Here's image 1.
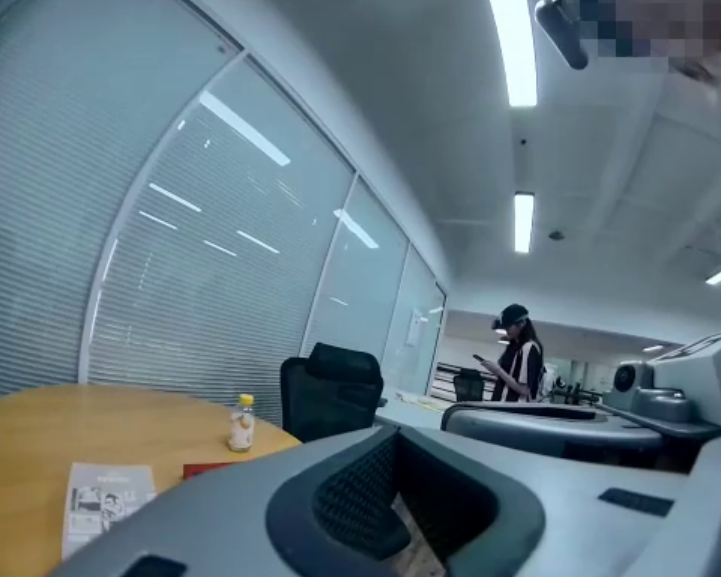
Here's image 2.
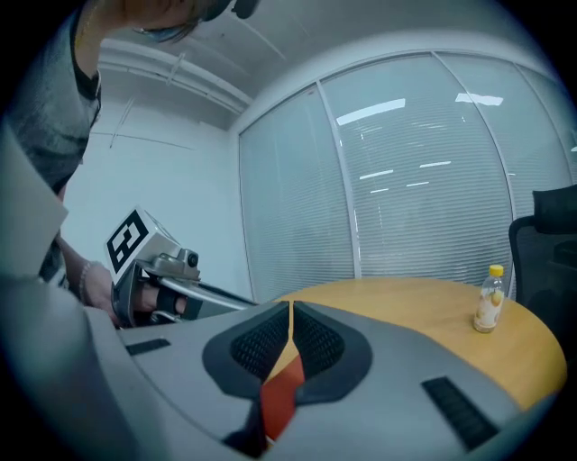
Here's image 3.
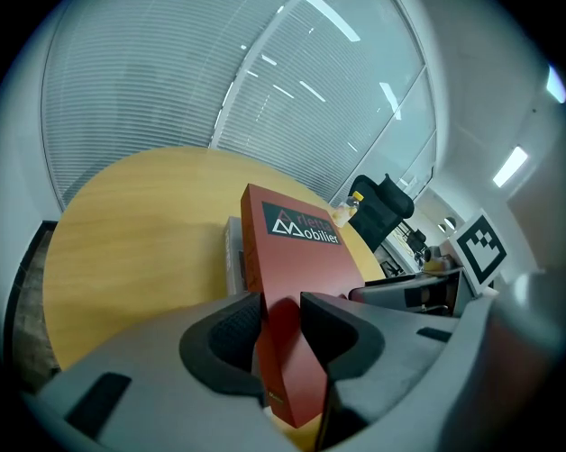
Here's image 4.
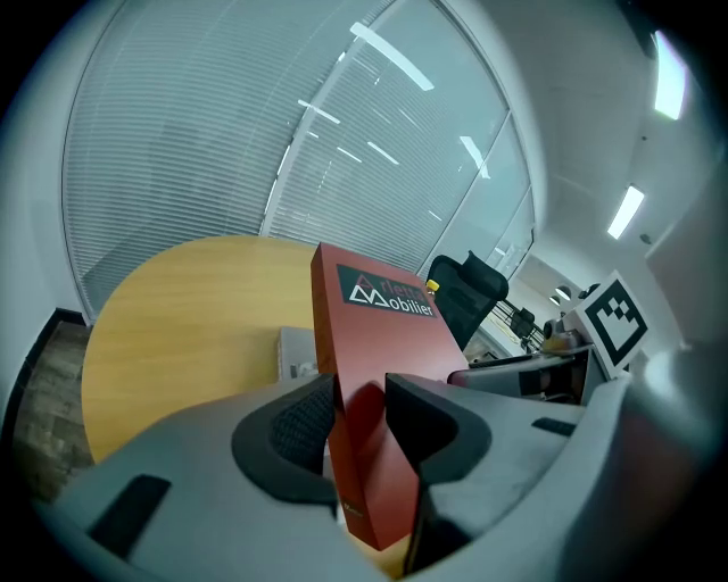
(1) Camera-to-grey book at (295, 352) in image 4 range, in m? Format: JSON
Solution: {"estimate_m": 0.24}
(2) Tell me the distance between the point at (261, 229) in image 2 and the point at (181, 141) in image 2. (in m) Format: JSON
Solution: {"estimate_m": 1.25}
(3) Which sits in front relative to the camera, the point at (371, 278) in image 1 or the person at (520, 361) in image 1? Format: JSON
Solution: {"estimate": "person at (520, 361) in image 1"}
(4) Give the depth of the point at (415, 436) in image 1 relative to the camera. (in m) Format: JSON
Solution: {"estimate_m": 0.08}
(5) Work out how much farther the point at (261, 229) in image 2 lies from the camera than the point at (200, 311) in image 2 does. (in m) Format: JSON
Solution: {"estimate_m": 1.10}
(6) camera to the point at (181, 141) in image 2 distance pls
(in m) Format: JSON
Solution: {"estimate_m": 1.01}
